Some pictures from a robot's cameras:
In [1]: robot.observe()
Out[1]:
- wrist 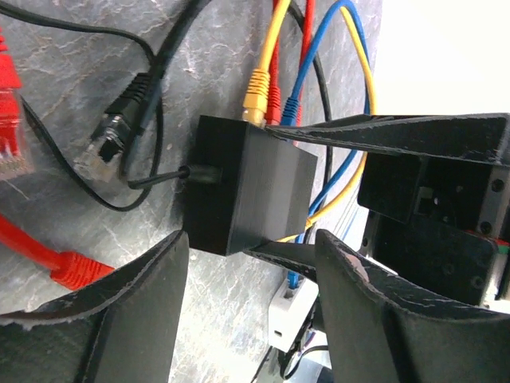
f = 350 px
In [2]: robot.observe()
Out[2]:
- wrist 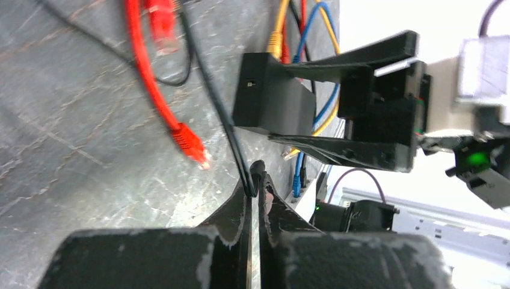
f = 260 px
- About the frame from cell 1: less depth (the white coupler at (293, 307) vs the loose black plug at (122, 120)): The loose black plug
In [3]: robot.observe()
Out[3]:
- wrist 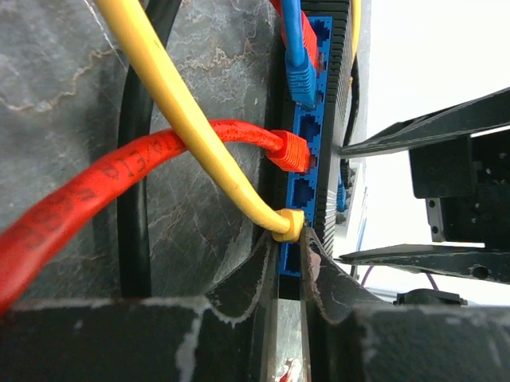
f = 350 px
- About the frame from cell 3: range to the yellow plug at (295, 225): 0.13m
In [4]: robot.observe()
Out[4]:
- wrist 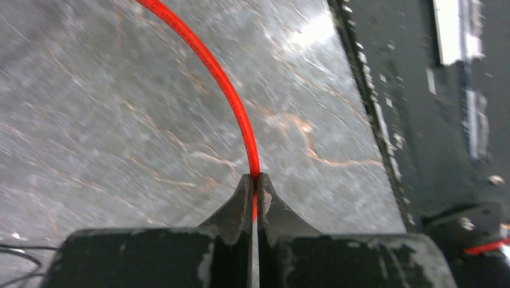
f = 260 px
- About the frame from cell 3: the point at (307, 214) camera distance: 0.15m
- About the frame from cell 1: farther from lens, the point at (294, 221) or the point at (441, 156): The point at (294, 221)
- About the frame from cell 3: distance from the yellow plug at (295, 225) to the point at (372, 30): 0.53m
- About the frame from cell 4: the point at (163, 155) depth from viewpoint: 0.20m
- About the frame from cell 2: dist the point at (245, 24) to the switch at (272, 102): 0.07m
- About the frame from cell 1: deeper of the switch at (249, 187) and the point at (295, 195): The point at (295, 195)
